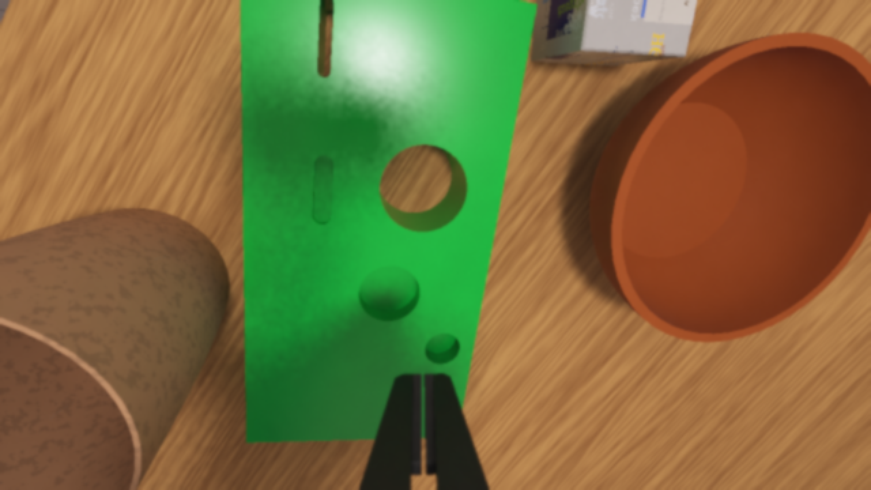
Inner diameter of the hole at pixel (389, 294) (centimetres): 3
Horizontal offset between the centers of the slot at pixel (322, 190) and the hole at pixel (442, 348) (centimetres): 10
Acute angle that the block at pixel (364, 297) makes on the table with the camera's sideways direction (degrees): 82
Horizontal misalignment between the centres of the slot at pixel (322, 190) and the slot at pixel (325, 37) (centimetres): 6
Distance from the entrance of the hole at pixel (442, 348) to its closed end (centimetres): 1
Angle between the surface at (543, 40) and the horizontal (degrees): 90
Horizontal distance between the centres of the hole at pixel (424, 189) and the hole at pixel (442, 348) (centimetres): 8
